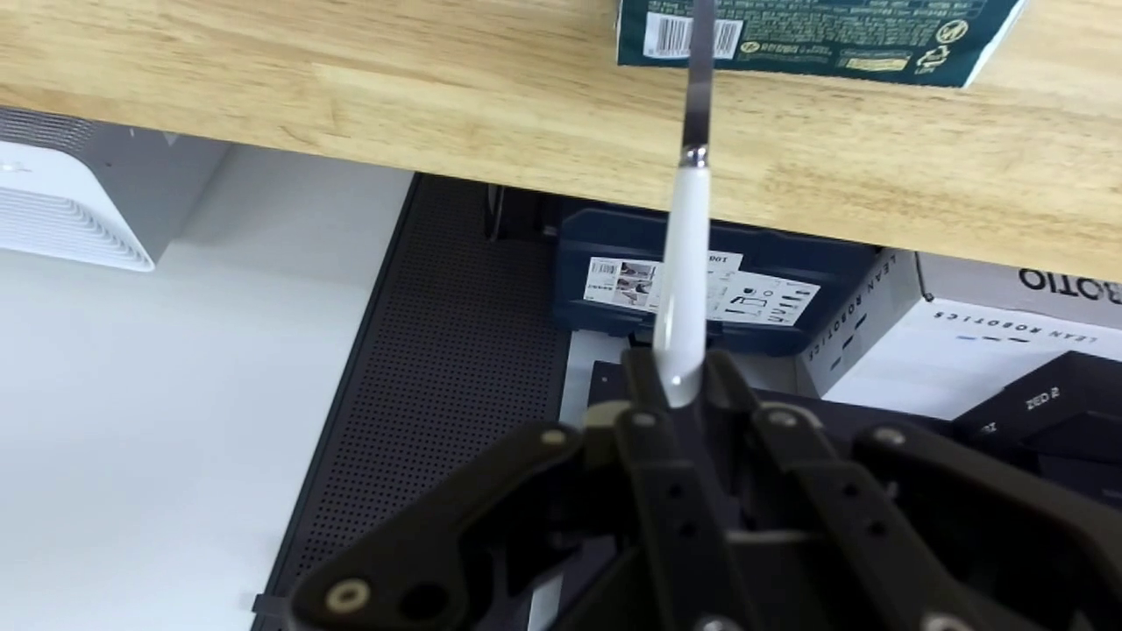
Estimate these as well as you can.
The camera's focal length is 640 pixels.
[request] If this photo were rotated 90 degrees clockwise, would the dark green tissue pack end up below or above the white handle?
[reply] Below
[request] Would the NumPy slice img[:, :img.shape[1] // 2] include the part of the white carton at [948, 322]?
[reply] No
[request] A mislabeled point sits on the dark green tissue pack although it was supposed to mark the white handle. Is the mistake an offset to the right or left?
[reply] Right
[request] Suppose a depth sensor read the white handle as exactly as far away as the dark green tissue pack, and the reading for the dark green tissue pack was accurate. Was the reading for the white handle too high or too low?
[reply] Too high
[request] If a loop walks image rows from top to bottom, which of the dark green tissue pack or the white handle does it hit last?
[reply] The white handle
